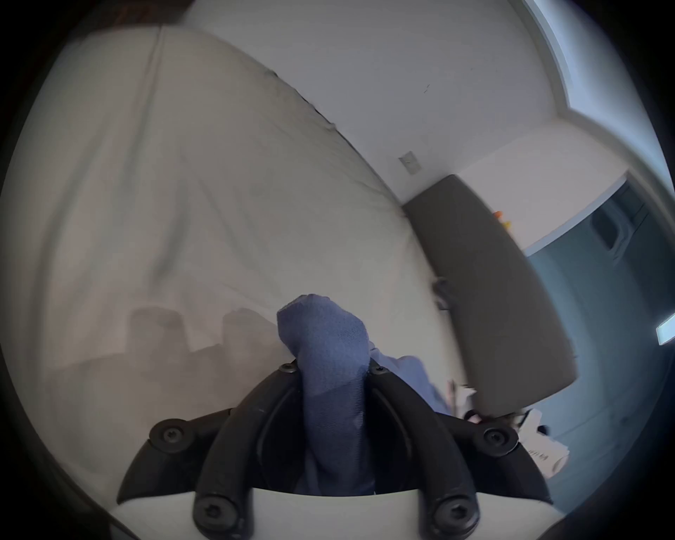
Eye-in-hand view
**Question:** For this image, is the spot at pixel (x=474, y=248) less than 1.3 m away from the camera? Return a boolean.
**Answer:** True

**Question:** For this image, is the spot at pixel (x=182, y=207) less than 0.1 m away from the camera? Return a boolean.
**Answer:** False

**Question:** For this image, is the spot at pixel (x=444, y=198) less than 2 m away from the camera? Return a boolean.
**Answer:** True

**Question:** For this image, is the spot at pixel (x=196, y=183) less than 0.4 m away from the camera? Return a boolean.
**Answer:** True

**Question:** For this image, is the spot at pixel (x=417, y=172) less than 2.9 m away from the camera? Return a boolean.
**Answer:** True

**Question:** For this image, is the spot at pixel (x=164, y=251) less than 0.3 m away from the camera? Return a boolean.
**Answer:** True

